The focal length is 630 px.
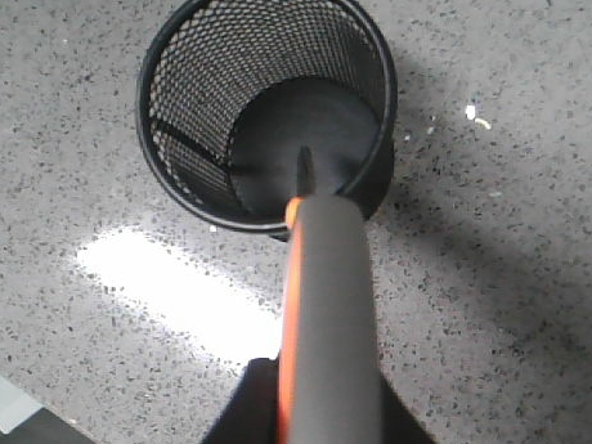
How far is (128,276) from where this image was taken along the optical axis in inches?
12.29

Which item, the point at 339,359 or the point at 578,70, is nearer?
the point at 339,359

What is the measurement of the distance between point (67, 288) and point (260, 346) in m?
0.102

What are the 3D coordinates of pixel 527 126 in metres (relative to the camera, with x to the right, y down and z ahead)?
(0.106, -0.044, 0.289)

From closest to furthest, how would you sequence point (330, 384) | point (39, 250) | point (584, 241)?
1. point (330, 384)
2. point (584, 241)
3. point (39, 250)

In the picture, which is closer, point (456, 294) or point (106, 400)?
point (456, 294)

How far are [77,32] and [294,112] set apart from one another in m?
0.124

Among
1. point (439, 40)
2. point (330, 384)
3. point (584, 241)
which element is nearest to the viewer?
point (330, 384)

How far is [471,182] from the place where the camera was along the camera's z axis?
11.41 inches

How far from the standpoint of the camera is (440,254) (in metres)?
0.288

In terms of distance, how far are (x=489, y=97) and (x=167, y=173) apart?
0.527 ft

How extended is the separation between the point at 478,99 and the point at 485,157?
28 mm

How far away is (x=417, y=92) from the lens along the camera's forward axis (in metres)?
0.299

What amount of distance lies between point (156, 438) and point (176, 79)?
0.554 feet

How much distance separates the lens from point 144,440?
0.301 meters

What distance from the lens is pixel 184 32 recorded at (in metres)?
0.228

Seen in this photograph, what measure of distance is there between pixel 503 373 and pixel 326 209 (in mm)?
219

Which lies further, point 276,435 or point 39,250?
point 39,250

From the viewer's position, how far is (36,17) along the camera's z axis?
0.338 meters

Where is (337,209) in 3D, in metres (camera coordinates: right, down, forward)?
(0.006, -0.002, 0.089)

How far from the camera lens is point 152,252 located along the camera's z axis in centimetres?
31.2

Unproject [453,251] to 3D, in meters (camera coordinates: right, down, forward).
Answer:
(0.072, 0.014, 0.288)

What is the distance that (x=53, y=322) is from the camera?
31.6cm
